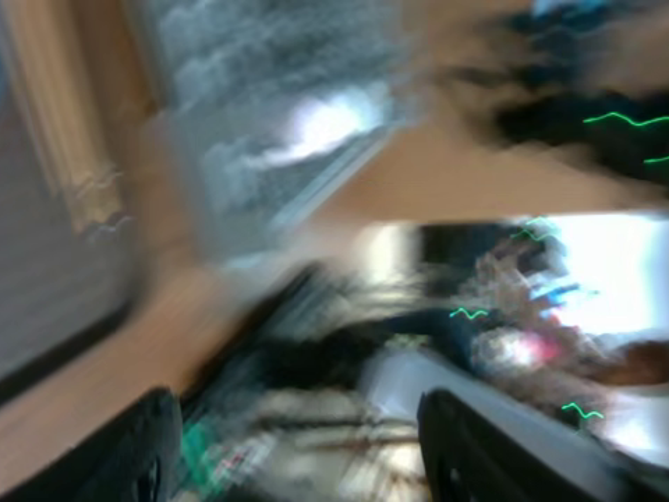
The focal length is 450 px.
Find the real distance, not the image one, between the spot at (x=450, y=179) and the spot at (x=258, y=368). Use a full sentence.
The distance from the spot at (x=450, y=179) to the spot at (x=258, y=368) is 57.7 centimeters.
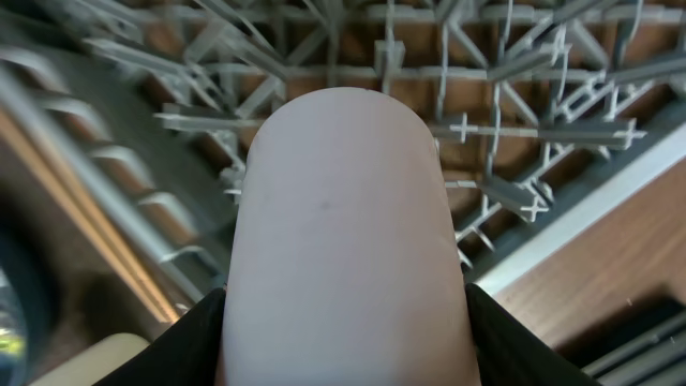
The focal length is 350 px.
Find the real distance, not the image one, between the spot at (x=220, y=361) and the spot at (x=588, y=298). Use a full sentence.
The distance from the spot at (x=220, y=361) to the spot at (x=588, y=298) is 29.6 centimeters.
